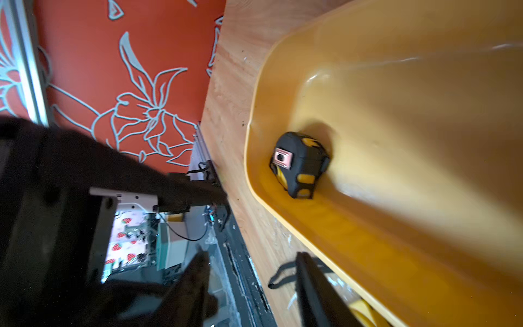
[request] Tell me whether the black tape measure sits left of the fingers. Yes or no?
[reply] no
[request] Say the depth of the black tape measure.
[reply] 19.0 centimetres
